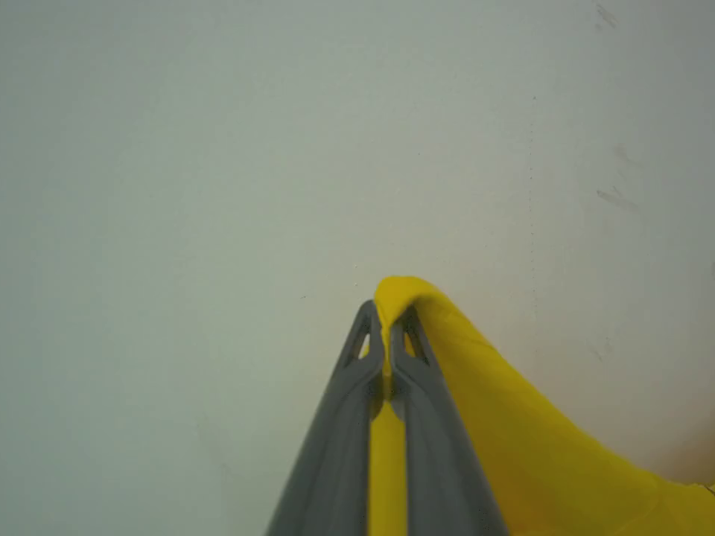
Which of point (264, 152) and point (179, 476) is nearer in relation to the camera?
point (264, 152)

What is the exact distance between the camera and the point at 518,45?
0.547ft

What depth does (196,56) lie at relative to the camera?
0.160m

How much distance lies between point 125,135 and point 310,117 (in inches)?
3.05

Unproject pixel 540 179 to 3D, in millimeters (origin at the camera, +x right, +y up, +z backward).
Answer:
(93, 45, -178)

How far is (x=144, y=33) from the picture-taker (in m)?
0.157

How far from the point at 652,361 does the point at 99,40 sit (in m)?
0.324

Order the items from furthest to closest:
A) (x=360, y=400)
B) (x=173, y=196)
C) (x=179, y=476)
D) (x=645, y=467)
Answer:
(x=645, y=467) > (x=179, y=476) > (x=173, y=196) > (x=360, y=400)

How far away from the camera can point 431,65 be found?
0.166 m

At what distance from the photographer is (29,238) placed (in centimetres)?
16.5

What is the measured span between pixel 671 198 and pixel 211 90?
0.242 m

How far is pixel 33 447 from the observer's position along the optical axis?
182mm

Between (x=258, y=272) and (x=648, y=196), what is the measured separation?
209mm

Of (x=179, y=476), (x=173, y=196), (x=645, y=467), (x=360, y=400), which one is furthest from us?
(x=645, y=467)

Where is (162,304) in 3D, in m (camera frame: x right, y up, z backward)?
(-0.086, -0.016, -0.174)

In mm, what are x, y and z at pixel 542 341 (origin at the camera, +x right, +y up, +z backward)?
(102, -41, -194)

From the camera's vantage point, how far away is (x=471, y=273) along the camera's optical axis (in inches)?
7.23

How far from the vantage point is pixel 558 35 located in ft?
0.549

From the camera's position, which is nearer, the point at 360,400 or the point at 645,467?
the point at 360,400

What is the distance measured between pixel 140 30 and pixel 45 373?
0.155 meters

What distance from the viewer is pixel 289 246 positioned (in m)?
0.175

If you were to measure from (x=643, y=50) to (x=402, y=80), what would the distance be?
0.435 feet

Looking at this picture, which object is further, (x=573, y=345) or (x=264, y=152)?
(x=573, y=345)
